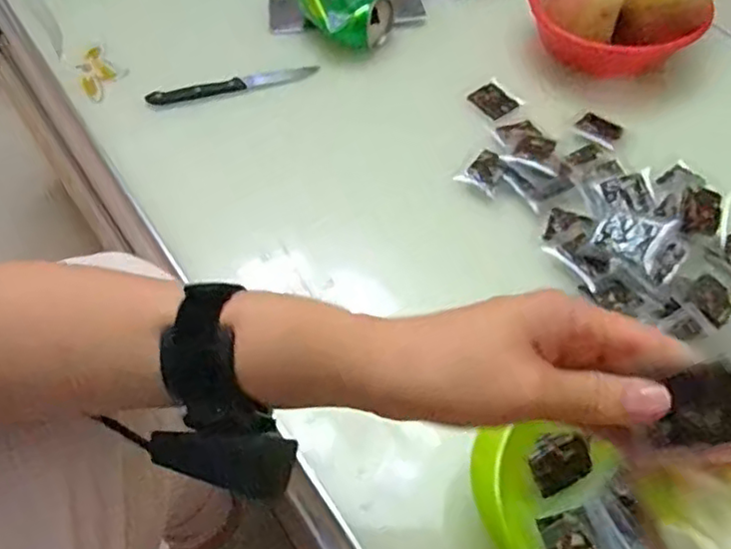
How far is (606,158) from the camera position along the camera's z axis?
2.124 ft

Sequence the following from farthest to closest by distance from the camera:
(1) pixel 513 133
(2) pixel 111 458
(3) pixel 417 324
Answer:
1. (1) pixel 513 133
2. (2) pixel 111 458
3. (3) pixel 417 324

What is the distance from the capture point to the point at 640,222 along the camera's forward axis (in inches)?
22.66

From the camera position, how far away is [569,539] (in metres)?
0.41

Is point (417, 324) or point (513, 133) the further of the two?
point (513, 133)

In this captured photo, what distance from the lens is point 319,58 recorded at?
734 mm

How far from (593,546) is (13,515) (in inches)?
14.02

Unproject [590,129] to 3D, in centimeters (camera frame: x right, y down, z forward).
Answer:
(22.3, -14.4, 67.9)

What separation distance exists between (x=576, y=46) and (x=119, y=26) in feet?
1.92

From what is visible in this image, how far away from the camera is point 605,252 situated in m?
0.57

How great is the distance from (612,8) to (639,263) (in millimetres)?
284

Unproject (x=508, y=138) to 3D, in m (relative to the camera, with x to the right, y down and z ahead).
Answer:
(0.136, -0.131, 0.649)

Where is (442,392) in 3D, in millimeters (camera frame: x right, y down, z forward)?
(30, 48, 260)

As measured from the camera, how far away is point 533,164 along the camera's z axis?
621 millimetres

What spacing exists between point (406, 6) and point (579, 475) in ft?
1.89

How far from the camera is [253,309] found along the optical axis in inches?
11.25

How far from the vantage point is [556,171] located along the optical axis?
2.032 ft

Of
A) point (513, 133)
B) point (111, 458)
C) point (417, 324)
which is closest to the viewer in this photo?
point (417, 324)

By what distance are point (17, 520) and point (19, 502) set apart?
10mm

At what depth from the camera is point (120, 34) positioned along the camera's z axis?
86.4 cm

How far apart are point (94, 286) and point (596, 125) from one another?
555 mm
